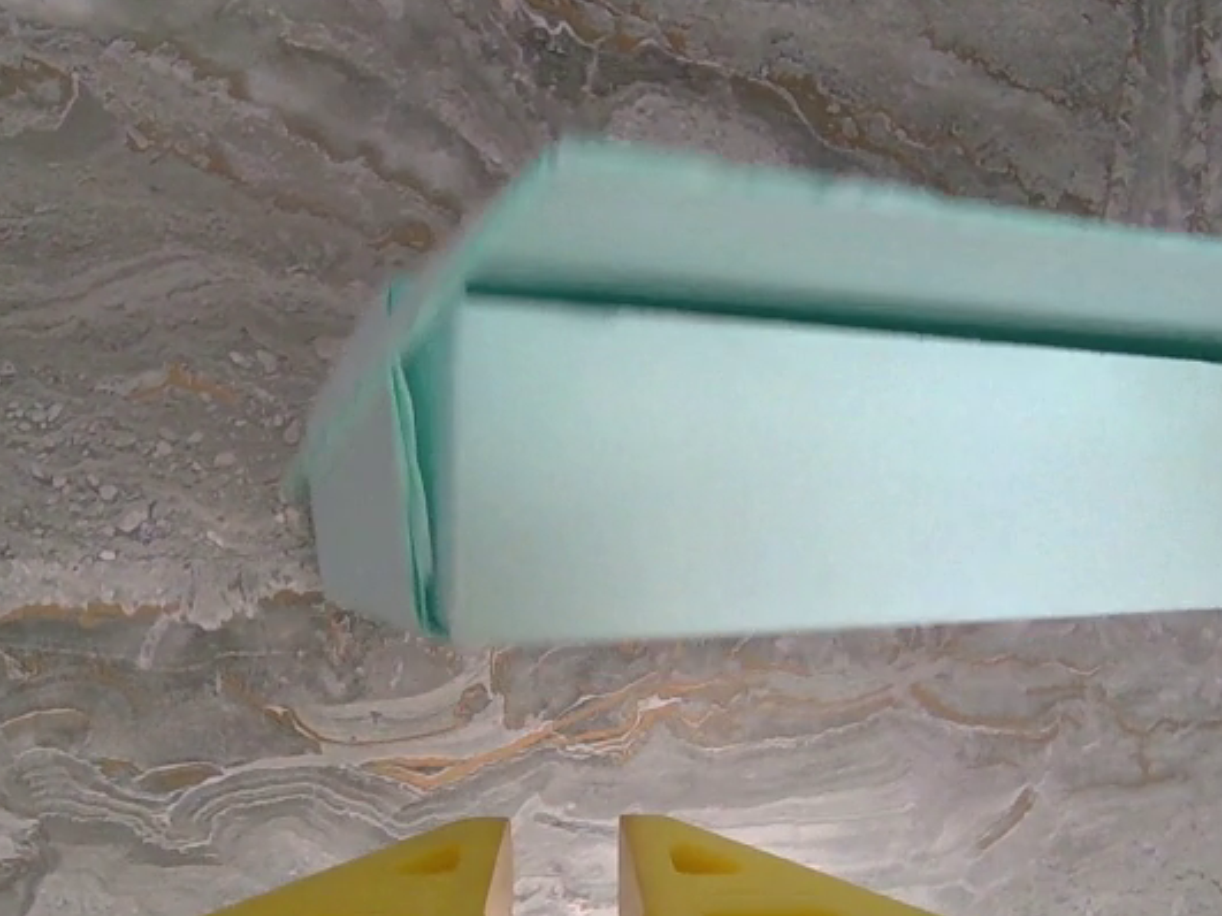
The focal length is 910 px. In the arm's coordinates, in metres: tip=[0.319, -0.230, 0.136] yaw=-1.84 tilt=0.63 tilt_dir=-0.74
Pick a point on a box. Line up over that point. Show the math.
Box: at (684, 399)
Where the gripper would land: (400, 737)
Error right in the image ≈ 0.018 m
Error up in the image ≈ 0.052 m
Image right, in the arm's axes = (cos(yaw), sin(yaw)) = (cos(-1.84), sin(-1.84)) = (-0.266, -0.964)
Image up, in the arm's axes = (-sin(yaw), cos(yaw)) = (0.964, -0.266)
Move = error right × image right + error up × image up = 0.018 × (-0.266, -0.964) + 0.052 × (0.964, -0.266) = (0.045, -0.031) m
Goal = tip + move = (0.319, -0.230) + (0.045, -0.031) = (0.364, -0.261) m
Length of the move = √(0.045² + (-0.031)²) = 0.055 m
Lined up before the move (within 0.02 m)? 0.055 ≥ 0.02, so no
